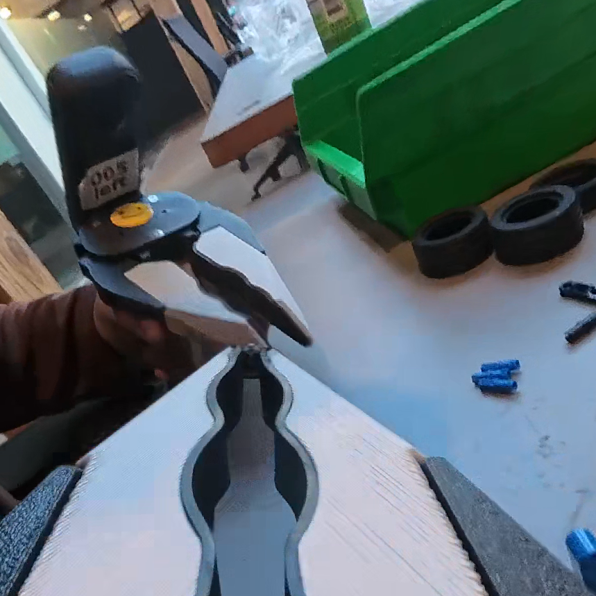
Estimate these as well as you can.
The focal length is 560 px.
Q1. depth from camera for the surface at <155, 559>
Tell me briefly.
A1. Close to 7 cm.

Q2. Could you check which is nearer to the camera, the surface at <159, 269> or the surface at <458, 450>? Tell me briefly.
A2. The surface at <458, 450> is closer to the camera.

Q3. At what distance from the camera does the surface at <66, 174> appear? Tell me briefly.
A3. Looks like 32 cm.

Q4. What is the true 3D distance from the surface at <503, 47> to the surface at <155, 559>? Tell me briefly.
A4. approx 36 cm

Q5. Please report the distance between the lens and the surface at <503, 47>. Tell me briefly.
A5. Close to 36 cm.

